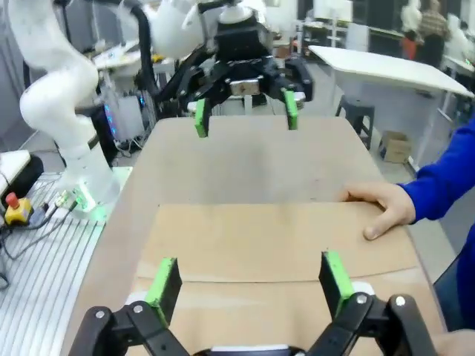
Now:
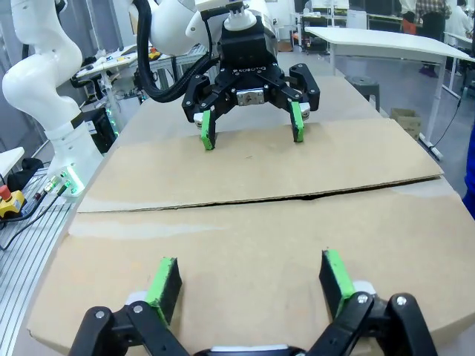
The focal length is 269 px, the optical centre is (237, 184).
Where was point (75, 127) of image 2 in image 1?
[91, 148]
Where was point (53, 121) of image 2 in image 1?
[69, 141]
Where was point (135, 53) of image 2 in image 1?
[138, 54]
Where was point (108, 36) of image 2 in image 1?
[109, 27]
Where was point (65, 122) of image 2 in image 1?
[82, 143]
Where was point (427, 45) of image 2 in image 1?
[426, 76]
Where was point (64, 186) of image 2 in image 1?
[75, 202]
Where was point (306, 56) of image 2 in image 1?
hidden
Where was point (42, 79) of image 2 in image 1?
[61, 102]
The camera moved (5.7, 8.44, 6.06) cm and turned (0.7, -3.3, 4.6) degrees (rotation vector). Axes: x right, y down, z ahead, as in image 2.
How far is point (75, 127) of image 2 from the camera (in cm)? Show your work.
Same point in image 1: (91, 148)
Lens distortion: too large to triangulate
Estimated depth ≈ 56.9 cm
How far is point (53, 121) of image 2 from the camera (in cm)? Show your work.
Same point in image 1: (69, 141)
Lens distortion: too large to triangulate
Estimated depth ≈ 51.6 cm
